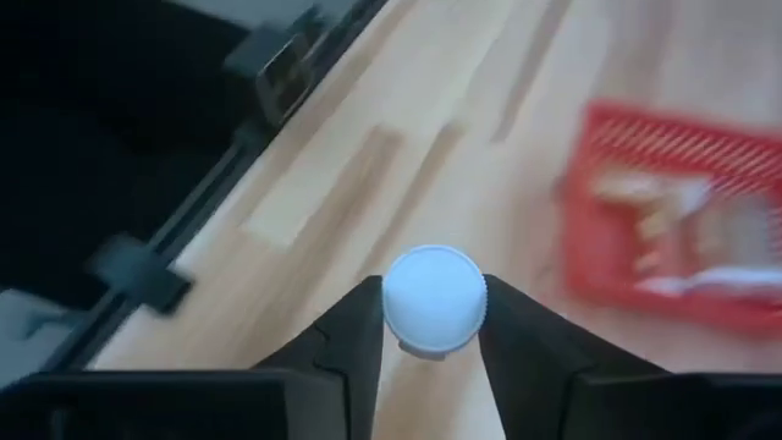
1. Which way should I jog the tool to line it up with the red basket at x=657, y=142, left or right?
right
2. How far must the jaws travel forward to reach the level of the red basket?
roughly 5.8 in
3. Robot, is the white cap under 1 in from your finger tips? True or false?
true
